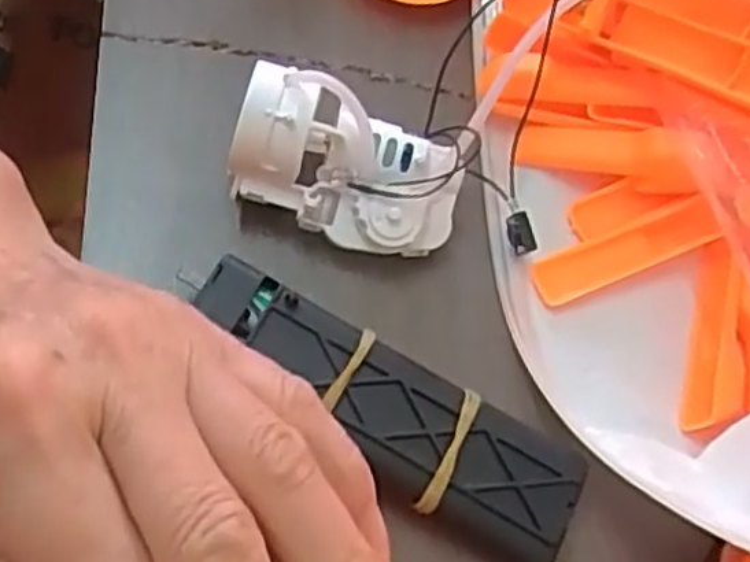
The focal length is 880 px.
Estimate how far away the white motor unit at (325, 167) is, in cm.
26.0
